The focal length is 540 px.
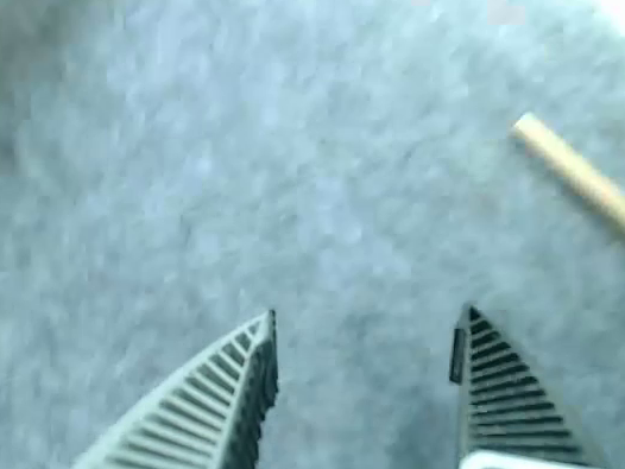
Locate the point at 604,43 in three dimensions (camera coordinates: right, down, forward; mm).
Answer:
(77, -51, 140)

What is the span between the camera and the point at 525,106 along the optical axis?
0.145 meters

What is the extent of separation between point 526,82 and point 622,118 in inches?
1.02

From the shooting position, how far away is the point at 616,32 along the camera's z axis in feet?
0.459

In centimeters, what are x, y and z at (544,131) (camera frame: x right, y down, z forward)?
(6.2, -2.8, 14.2)

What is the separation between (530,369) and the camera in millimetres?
99

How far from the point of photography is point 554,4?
0.144m

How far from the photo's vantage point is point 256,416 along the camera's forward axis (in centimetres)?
10.7

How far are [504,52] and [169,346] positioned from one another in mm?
129

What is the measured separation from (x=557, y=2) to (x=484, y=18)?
0.019 metres

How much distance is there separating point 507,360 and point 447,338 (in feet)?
0.148

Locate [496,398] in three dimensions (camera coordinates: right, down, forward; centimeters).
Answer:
(3.3, 2.9, 9.5)

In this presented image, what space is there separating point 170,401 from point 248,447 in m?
0.017

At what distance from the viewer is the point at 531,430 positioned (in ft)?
0.282

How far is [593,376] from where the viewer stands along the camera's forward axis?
0.135 m

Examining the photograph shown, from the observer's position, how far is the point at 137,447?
8.7cm

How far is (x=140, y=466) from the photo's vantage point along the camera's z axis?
0.083m
